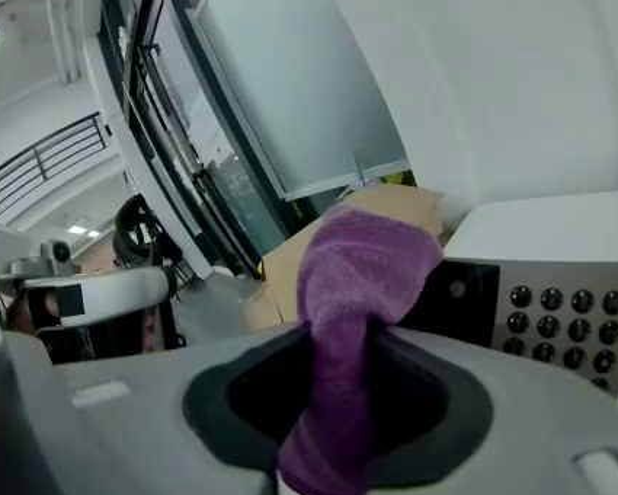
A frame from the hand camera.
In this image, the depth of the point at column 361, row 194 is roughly 43.0 centimeters.
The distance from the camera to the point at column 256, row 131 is 110.5 centimeters.
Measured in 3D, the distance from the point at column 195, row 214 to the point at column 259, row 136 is 171.9 centimeters.
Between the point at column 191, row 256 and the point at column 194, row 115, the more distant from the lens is the point at column 191, row 256.
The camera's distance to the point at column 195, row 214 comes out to 244.5 centimeters.
